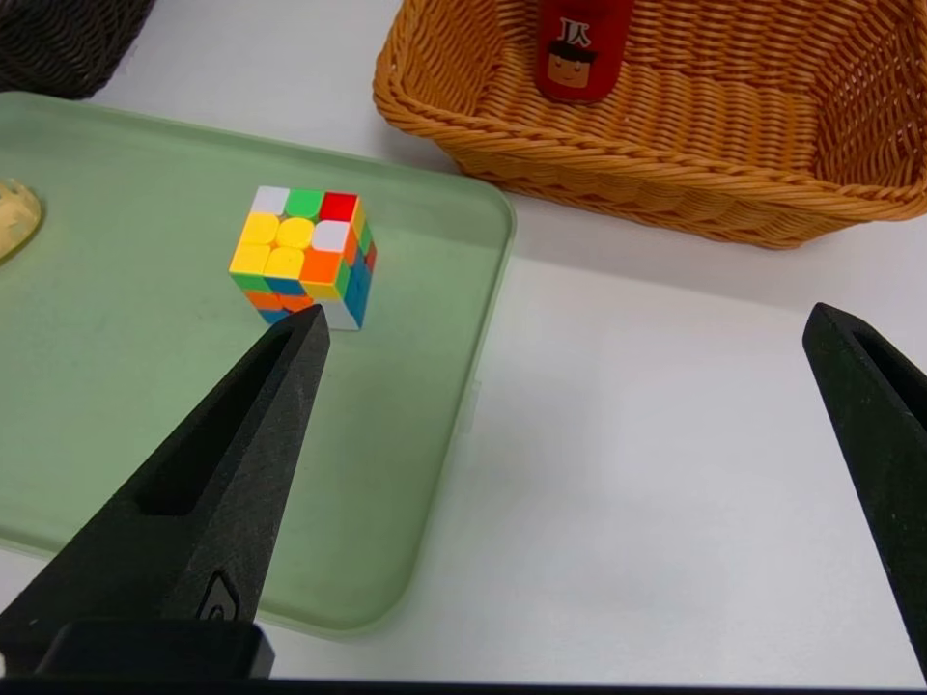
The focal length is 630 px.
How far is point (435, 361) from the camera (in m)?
0.354
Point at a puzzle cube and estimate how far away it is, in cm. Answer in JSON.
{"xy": [305, 252], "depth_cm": 31.7}
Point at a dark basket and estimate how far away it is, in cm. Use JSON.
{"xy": [43, 46], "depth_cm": 38.3}
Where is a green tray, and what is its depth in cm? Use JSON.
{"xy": [107, 324], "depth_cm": 36.2}
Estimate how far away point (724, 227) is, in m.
0.373
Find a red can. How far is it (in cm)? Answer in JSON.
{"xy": [567, 80], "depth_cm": 40.1}
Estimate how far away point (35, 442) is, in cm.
33.2
